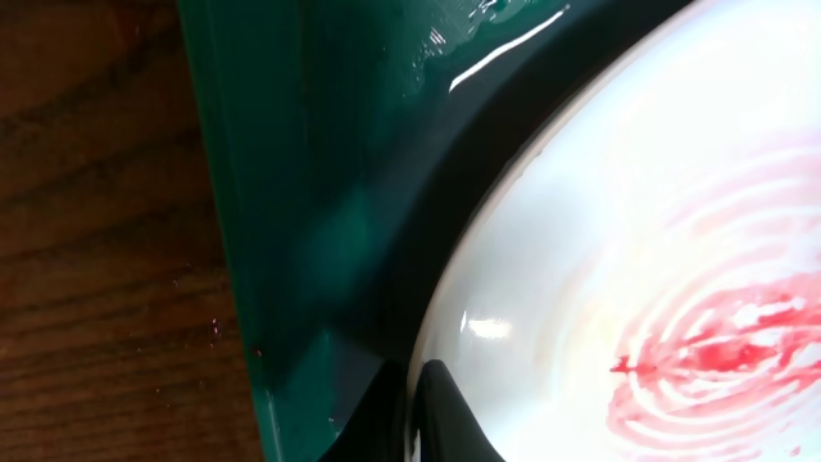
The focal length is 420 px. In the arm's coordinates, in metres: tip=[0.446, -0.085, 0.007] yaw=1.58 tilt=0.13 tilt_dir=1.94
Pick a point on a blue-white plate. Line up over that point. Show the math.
Blue-white plate: at (577, 257)
Where the gripper would land: (405, 359)
Offset right in the picture ≈ 0.039 m
Offset up in the picture ≈ 0.027 m
Picture right, in the arm's axes = (cos(yaw), sin(yaw)) = (cos(1.58), sin(1.58)) = (-0.009, 1.000)
Picture up, in the arm's axes = (-sin(yaw), cos(yaw)) = (-1.000, -0.009)
Move = offset right × picture right + offset up × picture up = 0.039 × (-0.009, 1.000) + 0.027 × (-1.000, -0.009) = (-0.027, 0.039) m
New position = tip + move = (0.446, -0.085) + (-0.027, 0.039) = (0.419, -0.046) m
Length of the move = √((-0.027)² + 0.039²) = 0.047 m
Lined up to begin with (within 0.02 m)? 0.047 ≥ 0.02, so no
